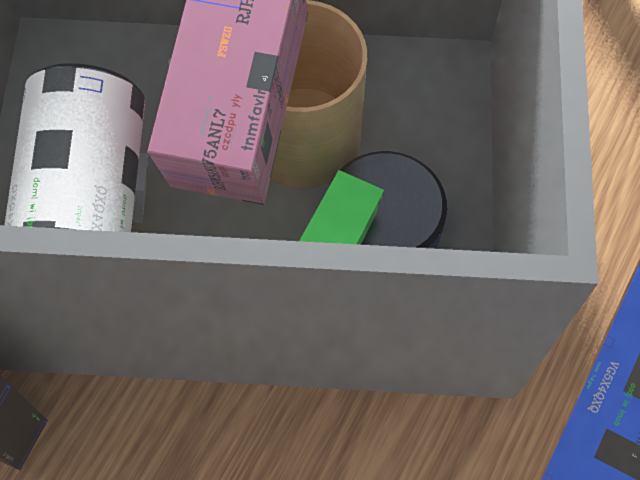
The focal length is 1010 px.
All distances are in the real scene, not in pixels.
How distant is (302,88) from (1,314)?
302mm

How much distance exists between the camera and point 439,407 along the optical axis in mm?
682

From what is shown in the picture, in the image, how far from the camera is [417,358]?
612 mm

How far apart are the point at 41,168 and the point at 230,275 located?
15.6 cm

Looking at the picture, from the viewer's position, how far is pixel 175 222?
0.732 m

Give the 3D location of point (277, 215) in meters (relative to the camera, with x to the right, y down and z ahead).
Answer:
(-0.031, -0.018, 0.735)

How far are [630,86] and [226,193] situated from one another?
35.2 centimetres

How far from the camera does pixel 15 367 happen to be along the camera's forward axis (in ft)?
2.242

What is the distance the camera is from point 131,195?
0.614 metres

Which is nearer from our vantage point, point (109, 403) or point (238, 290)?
point (238, 290)

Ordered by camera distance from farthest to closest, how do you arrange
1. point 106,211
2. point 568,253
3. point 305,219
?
point 305,219, point 106,211, point 568,253

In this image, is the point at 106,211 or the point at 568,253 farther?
the point at 106,211

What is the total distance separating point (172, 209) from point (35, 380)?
15.4 centimetres

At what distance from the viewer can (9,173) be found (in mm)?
747

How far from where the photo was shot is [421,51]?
0.791m

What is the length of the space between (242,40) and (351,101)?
108 millimetres

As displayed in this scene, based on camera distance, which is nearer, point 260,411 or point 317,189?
point 260,411

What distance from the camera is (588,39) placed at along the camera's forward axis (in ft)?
2.624

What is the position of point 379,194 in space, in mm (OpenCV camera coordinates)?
(40, -30, 671)

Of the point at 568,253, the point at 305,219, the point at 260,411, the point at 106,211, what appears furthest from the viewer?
the point at 305,219

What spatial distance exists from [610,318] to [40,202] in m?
0.394

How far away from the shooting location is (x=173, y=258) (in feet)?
1.597

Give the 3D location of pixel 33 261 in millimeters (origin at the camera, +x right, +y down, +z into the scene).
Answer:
(-141, 11, 498)
